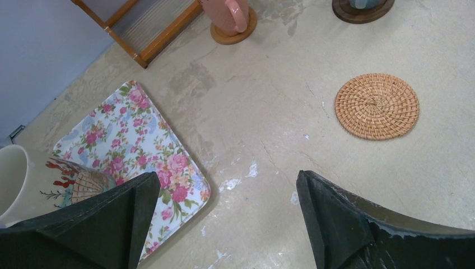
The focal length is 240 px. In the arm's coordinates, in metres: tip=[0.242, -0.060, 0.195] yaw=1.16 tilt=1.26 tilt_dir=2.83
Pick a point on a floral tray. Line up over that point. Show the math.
Floral tray: pixel (122, 142)
Where the gripper would land: (280, 211)
Error right in the picture ~ -0.267 m
Error up in the picture ~ 0.126 m
Picture right, in the arm's axes = (cos(yaw), sin(yaw)) = (cos(1.16), sin(1.16)) = (0.399, 0.917)
Picture up, in the arm's axes = (-sin(yaw), cos(yaw)) = (-0.917, 0.399)
Move = error right * picture right + error up * picture up = -0.267 * (0.399, 0.917) + 0.126 * (-0.917, 0.399) = (-0.222, -0.195) m
New position = tip + move = (0.242, -0.060) + (-0.222, -0.195) = (0.020, -0.255) m
Length of the move = sqrt((-0.222)**2 + (-0.195)**2) = 0.295 m
Lined up before the move (within 0.02 m)? 0.295 >= 0.02, so no
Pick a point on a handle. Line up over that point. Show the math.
Handle: pixel (241, 29)
Where the gripper would land: (280, 211)
Error right in the picture ~ -0.029 m
Error up in the picture ~ 0.260 m
Picture right, in the arm's axes = (cos(yaw), sin(yaw)) = (cos(1.16), sin(1.16)) = (0.399, 0.917)
Picture up, in the arm's axes = (-sin(yaw), cos(yaw)) = (-0.917, 0.399)
Move = error right * picture right + error up * picture up = -0.029 * (0.399, 0.917) + 0.260 * (-0.917, 0.399) = (-0.250, 0.077) m
New position = tip + move = (0.242, -0.060) + (-0.250, 0.077) = (-0.008, 0.017) m
Length of the move = sqrt((-0.250)**2 + 0.077**2) = 0.262 m
Lined up before the move (within 0.02 m)? 0.262 >= 0.02, so no
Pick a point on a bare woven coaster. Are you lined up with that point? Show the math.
Bare woven coaster: pixel (376, 102)
Where the gripper would land: (280, 211)
Error right in the picture ~ 0.138 m
Error up in the picture ~ 0.132 m
Picture right, in the arm's axes = (cos(yaw), sin(yaw)) = (cos(1.16), sin(1.16)) = (0.399, 0.917)
Picture up, in the arm's axes = (-sin(yaw), cos(yaw)) = (-0.917, 0.399)
Move = error right * picture right + error up * picture up = 0.138 * (0.399, 0.917) + 0.132 * (-0.917, 0.399) = (-0.066, 0.179) m
New position = tip + move = (0.242, -0.060) + (-0.066, 0.179) = (0.176, 0.119) m
Length of the move = sqrt((-0.066)**2 + 0.179**2) = 0.191 m
Lined up (within 0.02 m)? 0.191 >= 0.02, so no
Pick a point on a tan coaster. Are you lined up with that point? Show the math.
Tan coaster: pixel (222, 38)
Where the gripper would land: (280, 211)
Error right in the picture ~ -0.081 m
Error up in the picture ~ 0.302 m
Picture right, in the arm's axes = (cos(yaw), sin(yaw)) = (cos(1.16), sin(1.16)) = (0.399, 0.917)
Picture up, in the arm's axes = (-sin(yaw), cos(yaw)) = (-0.917, 0.399)
Move = error right * picture right + error up * picture up = -0.081 * (0.399, 0.917) + 0.302 * (-0.917, 0.399) = (-0.309, 0.046) m
New position = tip + move = (0.242, -0.060) + (-0.309, 0.046) = (-0.067, -0.014) m
Length of the move = sqrt((-0.309)**2 + 0.046**2) = 0.312 m
Lined up (within 0.02 m)? 0.312 >= 0.02, so no
